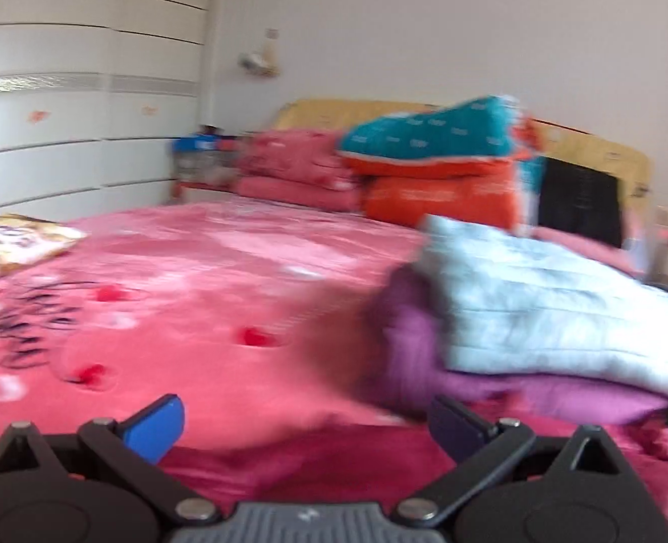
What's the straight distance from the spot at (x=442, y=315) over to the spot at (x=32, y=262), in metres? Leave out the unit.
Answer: 0.705
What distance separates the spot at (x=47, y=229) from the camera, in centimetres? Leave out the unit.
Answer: 60.9
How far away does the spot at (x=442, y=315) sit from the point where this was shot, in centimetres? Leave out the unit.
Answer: 33.0
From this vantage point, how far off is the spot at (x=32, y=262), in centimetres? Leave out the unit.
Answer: 55.3
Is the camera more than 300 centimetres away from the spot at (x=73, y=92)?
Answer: No.
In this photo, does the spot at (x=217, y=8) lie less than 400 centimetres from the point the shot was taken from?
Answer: Yes.
